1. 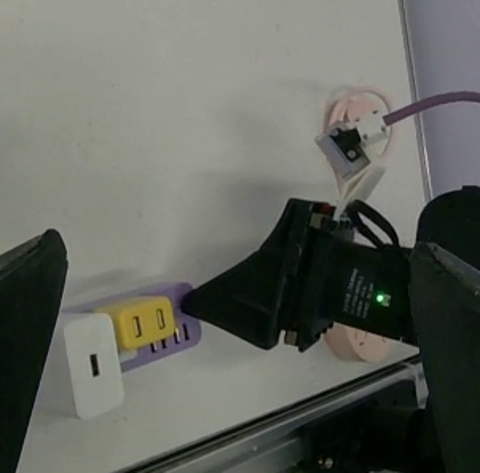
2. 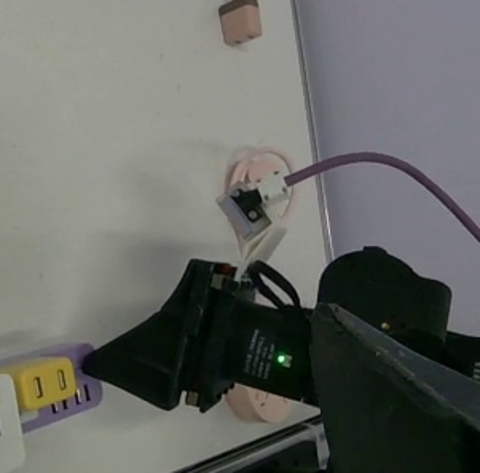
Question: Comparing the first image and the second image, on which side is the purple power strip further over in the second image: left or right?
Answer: left

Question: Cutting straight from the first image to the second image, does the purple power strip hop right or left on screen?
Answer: left

